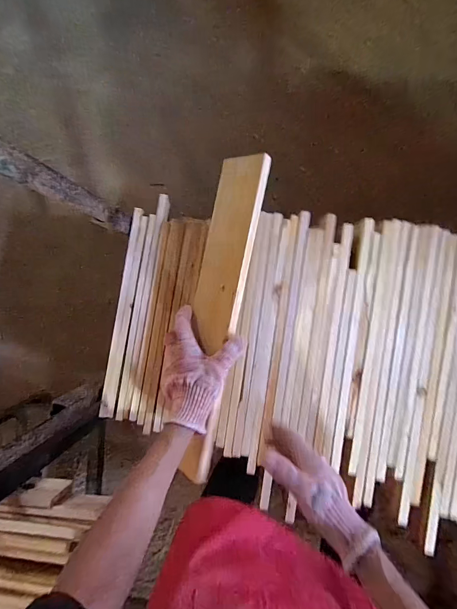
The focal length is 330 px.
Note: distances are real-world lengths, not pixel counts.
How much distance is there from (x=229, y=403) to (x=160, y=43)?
122.5 cm

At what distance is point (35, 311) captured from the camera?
1.158 m

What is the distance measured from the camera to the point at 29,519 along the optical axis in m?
0.651

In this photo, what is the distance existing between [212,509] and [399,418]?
1.309ft

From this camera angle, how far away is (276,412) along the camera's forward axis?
0.661 meters

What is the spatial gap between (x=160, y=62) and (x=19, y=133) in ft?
1.943

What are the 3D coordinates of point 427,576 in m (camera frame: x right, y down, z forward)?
(0.603, 0.825, 1.102)

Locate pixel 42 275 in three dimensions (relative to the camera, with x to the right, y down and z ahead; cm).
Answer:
(-68.4, -11.0, 116.2)

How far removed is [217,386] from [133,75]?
3.926 ft

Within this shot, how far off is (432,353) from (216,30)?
1.156 meters

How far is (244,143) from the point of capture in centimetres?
113.1

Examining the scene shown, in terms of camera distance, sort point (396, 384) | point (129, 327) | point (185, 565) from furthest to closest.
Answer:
point (129, 327) → point (396, 384) → point (185, 565)

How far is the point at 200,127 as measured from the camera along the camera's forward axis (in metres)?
1.106

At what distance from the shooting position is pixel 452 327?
2.105 ft

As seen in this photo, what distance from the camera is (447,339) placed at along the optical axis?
0.644 m

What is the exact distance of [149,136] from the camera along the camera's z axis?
1.131 metres

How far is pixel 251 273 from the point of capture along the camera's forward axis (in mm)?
663

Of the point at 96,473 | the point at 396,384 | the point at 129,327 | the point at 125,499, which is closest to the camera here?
the point at 125,499

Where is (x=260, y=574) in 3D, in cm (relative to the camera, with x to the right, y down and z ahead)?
(5.1, 44.0, 57.5)

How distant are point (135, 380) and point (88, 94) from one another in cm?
103.0

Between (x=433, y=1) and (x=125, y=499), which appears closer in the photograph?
(x=125, y=499)

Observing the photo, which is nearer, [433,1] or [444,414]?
[444,414]

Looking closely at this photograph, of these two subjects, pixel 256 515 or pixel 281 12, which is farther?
pixel 281 12
